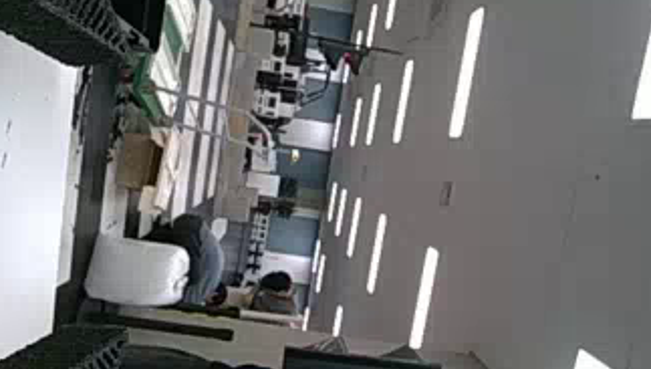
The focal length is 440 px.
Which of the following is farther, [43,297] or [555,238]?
[555,238]

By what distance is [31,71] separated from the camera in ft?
1.579

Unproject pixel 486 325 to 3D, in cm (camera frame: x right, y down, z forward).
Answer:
(120.4, 106.4, 334.0)

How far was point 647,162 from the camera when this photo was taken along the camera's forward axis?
2.142 meters

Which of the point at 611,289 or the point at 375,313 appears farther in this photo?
the point at 375,313

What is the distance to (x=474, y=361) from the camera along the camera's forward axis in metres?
3.273

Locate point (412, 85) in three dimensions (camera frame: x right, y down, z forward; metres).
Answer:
(1.298, -1.498, 6.786)

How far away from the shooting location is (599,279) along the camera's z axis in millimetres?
2302

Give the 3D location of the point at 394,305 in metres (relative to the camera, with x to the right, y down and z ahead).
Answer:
(0.878, 1.578, 5.721)

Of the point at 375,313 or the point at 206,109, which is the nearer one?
the point at 206,109

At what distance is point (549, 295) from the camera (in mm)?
2672

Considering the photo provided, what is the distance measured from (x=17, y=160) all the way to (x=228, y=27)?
579.6cm

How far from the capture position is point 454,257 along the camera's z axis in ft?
13.528

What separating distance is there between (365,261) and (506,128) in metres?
4.391

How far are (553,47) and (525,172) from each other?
0.880 meters

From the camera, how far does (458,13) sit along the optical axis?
5.214 meters

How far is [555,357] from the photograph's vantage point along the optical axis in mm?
2519

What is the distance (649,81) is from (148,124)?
2.886m

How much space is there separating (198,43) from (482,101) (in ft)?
8.983

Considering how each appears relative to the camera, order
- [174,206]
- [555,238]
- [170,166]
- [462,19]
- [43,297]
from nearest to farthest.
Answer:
[43,297]
[555,238]
[170,166]
[174,206]
[462,19]

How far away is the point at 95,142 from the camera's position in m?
2.320

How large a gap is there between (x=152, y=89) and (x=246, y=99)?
4.900 metres

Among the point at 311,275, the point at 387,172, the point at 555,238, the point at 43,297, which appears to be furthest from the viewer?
the point at 311,275
